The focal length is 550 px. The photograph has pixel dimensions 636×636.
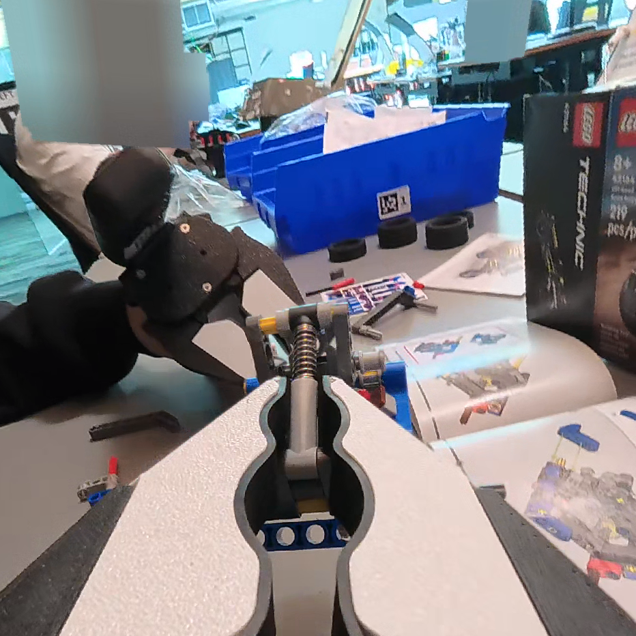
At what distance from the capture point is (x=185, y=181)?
109.6cm

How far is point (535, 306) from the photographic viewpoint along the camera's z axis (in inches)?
15.01

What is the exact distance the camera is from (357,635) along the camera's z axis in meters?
0.06

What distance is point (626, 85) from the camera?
0.932 ft

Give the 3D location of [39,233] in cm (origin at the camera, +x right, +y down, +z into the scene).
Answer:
(-249.6, -69.0, 508.8)

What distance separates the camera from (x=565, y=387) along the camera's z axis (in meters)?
0.29

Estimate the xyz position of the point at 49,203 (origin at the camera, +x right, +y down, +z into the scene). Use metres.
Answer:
(-0.617, -0.244, 1.320)

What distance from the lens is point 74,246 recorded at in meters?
1.47

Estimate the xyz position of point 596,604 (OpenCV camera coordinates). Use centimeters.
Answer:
(3.8, 3.9, 6.9)

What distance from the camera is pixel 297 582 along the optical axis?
214 millimetres

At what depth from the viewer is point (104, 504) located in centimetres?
8.5

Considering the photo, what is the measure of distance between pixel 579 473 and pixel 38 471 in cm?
31.6

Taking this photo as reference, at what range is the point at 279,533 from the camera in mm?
135
